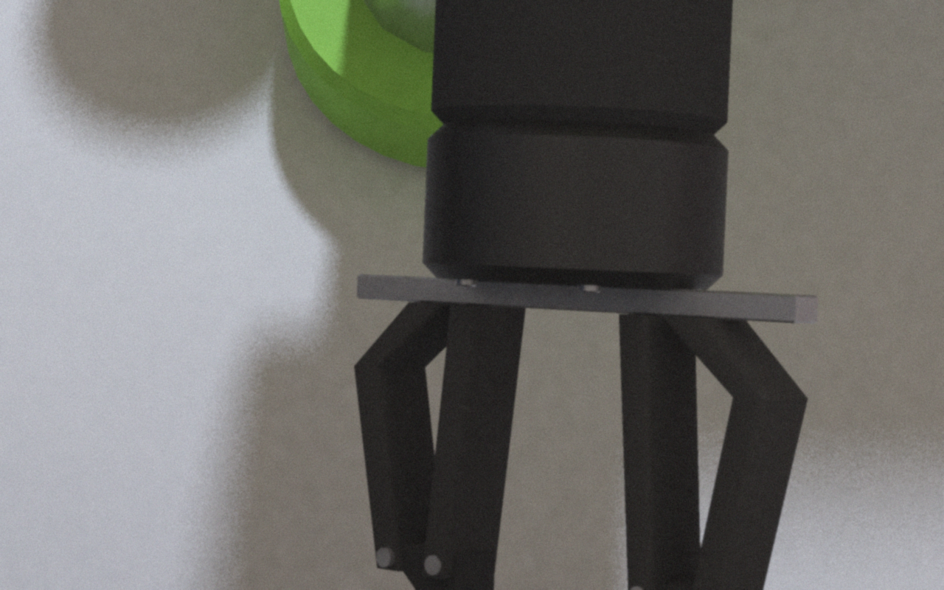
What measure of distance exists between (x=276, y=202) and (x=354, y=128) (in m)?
0.038

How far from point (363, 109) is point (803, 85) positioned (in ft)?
0.530

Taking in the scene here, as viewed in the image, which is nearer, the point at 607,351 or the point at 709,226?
the point at 709,226

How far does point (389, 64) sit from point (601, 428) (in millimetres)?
146

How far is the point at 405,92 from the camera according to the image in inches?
29.12

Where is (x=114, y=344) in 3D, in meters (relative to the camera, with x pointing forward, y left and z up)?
(0.739, 0.123, -0.017)

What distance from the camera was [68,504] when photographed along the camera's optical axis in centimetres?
71.3

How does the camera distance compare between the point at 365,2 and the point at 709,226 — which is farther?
the point at 365,2

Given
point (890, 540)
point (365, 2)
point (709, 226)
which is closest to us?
point (709, 226)

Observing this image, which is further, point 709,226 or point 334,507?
point 334,507

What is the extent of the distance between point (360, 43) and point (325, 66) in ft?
0.048

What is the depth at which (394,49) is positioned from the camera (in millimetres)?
747

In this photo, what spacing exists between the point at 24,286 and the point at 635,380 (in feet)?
1.128

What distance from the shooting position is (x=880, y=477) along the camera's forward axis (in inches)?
28.02

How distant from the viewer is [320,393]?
72.9 cm

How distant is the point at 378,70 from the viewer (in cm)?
74.4

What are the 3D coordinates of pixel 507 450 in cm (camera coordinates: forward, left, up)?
(50.9, -0.8, -3.7)

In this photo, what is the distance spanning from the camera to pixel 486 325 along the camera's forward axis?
0.496 metres

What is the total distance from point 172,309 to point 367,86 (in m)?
0.102

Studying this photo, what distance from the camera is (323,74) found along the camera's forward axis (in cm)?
74.7

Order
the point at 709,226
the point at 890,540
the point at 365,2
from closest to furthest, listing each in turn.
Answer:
1. the point at 709,226
2. the point at 890,540
3. the point at 365,2

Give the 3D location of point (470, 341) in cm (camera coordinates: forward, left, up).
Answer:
(49.3, 0.0, -1.1)

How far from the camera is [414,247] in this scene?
2.469 feet
